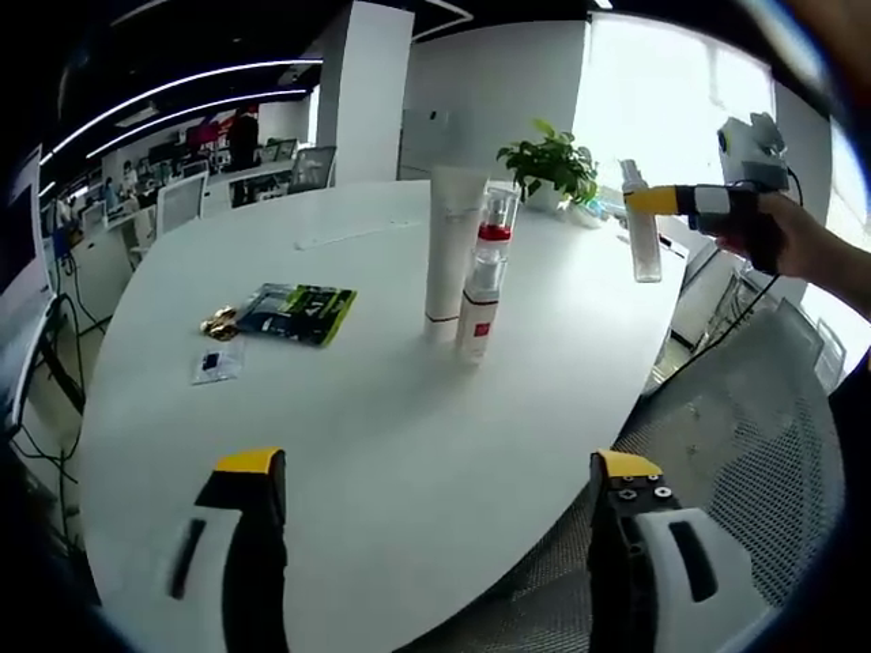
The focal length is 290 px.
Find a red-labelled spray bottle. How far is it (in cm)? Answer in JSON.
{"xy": [485, 278], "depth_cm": 23.7}
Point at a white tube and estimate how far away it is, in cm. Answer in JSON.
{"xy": [457, 189], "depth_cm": 22.6}
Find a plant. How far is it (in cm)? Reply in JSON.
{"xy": [564, 163], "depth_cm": 82.0}
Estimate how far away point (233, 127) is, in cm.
226.1
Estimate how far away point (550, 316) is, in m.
0.392
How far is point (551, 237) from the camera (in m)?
0.712
